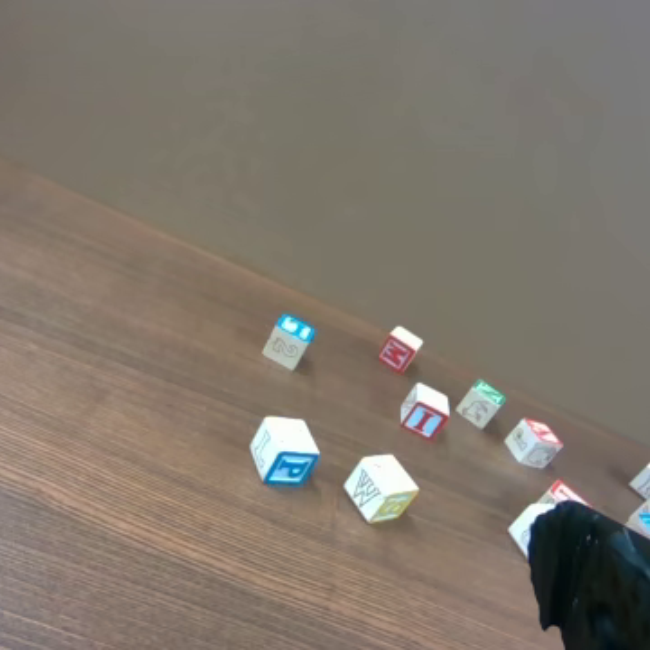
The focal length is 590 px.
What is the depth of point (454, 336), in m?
0.639
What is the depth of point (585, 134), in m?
0.529
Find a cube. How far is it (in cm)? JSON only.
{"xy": [381, 488], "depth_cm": 36.6}
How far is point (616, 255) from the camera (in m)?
0.577
